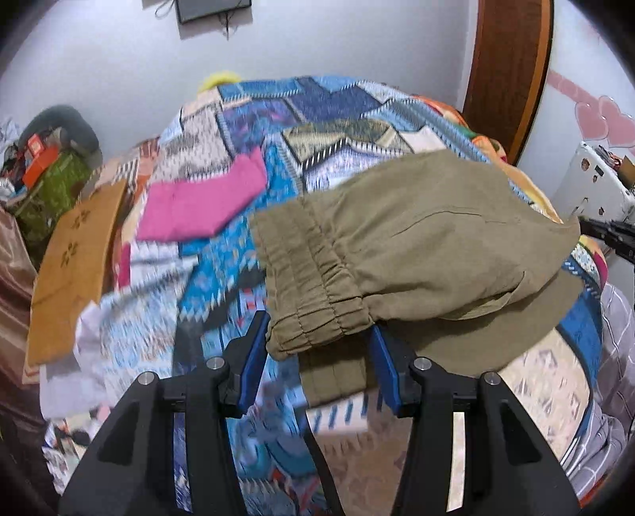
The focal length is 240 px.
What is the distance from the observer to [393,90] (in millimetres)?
573

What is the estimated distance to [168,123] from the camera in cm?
112.4

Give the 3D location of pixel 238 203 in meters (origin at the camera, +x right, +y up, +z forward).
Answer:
(-0.124, 0.081, 0.354)

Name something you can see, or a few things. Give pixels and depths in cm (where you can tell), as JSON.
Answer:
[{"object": "pink folded garment", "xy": [203, 203], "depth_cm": 38.7}, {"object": "patchwork bedspread", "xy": [222, 262], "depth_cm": 28.6}, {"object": "wooden door", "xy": [508, 76]}, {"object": "orange-brown cloth", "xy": [76, 274]}]

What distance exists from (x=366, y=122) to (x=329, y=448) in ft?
1.697

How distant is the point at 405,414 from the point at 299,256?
0.120 metres

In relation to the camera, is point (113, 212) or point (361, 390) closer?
point (361, 390)

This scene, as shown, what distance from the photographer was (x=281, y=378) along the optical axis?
155mm

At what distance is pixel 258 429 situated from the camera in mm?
132

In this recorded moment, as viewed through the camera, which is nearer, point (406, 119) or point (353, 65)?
point (406, 119)

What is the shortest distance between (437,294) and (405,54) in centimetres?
208.7

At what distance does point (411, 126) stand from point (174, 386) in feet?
1.952

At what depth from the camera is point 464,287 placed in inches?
4.98

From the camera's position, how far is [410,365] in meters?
0.077

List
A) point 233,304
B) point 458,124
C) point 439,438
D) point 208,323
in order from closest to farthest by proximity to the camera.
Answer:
point 439,438, point 233,304, point 208,323, point 458,124

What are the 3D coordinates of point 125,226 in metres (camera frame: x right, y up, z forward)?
(-0.380, 0.057, 0.364)

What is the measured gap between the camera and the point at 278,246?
0.177 m

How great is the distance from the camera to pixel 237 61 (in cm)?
103.5
